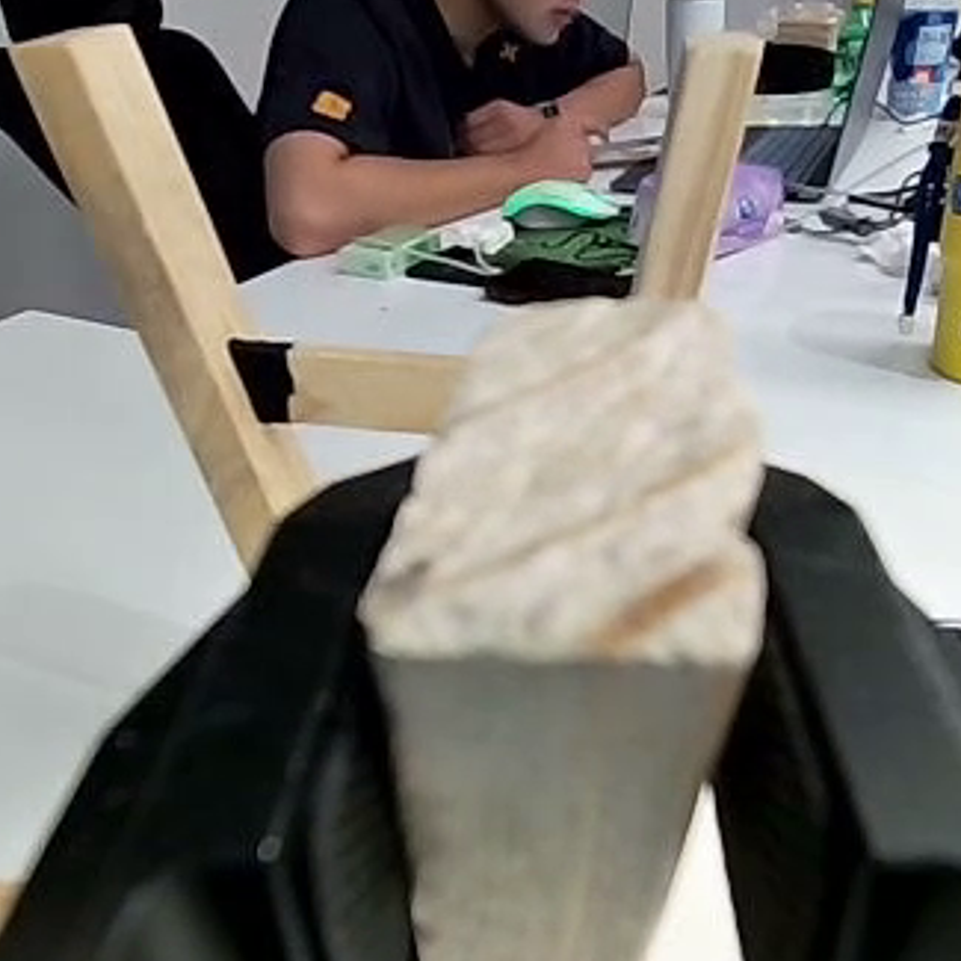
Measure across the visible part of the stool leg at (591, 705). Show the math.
Real size: about 2.4 cm
Edge pixels: (388, 710), (736, 702)
Apparent size = sqrt((736 - 388)^2 + (710 - 702)^2) = 348 px
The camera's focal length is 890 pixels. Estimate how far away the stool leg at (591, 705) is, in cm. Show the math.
Distance = focal length * real size / apparent size = 890 * 2.4 / 348 = 6.1 cm
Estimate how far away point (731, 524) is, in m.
0.066
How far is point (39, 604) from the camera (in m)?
0.420
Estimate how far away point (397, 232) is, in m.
0.871
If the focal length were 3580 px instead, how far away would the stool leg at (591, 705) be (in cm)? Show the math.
Distance = focal length * real size / apparent size = 3580 * 2.4 / 348 = 24.7 cm
